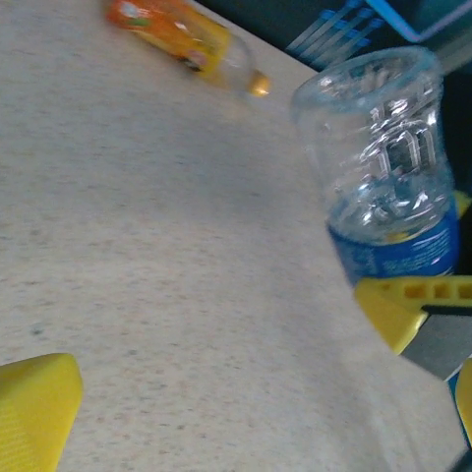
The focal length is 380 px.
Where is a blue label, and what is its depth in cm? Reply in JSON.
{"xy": [430, 255], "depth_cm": 18.4}
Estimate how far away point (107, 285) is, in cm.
30.9
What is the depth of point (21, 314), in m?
0.261
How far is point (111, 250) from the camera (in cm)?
32.1
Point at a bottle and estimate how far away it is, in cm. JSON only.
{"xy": [169, 25], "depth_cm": 39.3}
